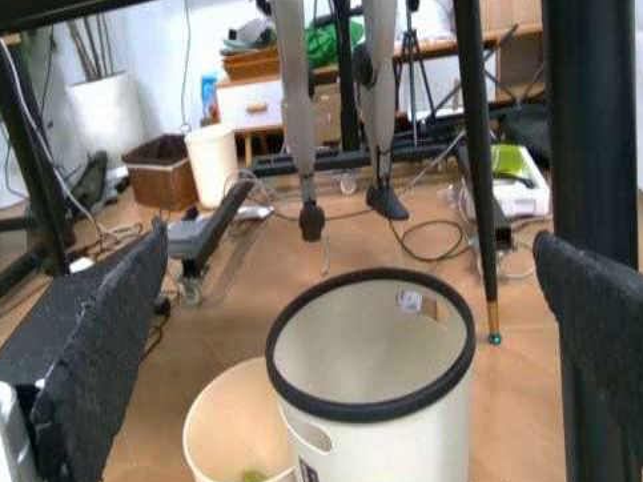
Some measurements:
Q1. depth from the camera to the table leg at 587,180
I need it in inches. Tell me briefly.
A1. It's 10.7 inches away.

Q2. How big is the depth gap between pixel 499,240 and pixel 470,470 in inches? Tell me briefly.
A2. 17.4 inches more distance.

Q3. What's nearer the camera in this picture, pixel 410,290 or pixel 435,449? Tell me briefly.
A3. Pixel 435,449, it seems.

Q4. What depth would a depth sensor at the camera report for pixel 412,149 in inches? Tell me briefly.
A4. The camera is 77.3 inches from pixel 412,149.

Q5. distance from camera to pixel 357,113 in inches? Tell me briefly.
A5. Depth: 75.8 inches.

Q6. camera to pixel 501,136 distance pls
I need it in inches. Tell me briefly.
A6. About 79.8 inches from the camera.

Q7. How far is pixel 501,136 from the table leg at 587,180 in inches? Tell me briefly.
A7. approx 75.1 inches

